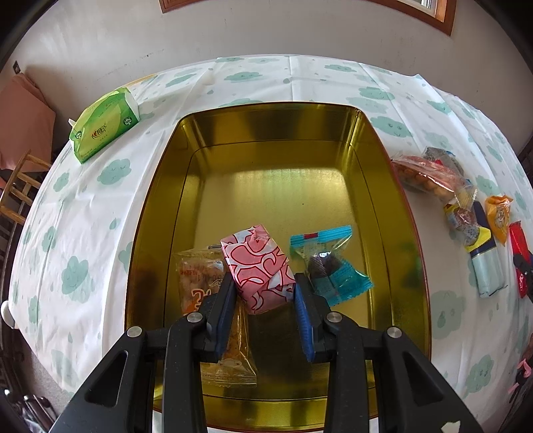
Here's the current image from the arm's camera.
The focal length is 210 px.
The red packet @ (258, 265): how long?
a. 51 millimeters
b. 104 millimeters
a. 51 millimeters

width of the red packet @ (258, 265)?
a. 32 millimeters
b. 19 millimeters
a. 32 millimeters

Which sits closer to the camera, the red packet @ (258, 265) or the green tissue pack, in this frame?
a. the red packet
b. the green tissue pack
a. the red packet

